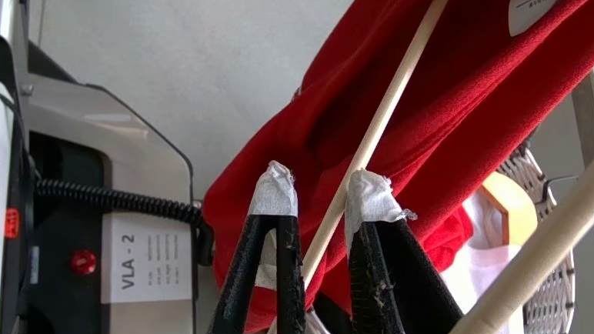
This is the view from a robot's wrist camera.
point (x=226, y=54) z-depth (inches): 37.7
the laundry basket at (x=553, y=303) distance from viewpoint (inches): 23.1
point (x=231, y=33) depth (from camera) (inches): 38.4
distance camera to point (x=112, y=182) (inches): 22.6
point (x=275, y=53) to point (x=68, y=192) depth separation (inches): 17.0
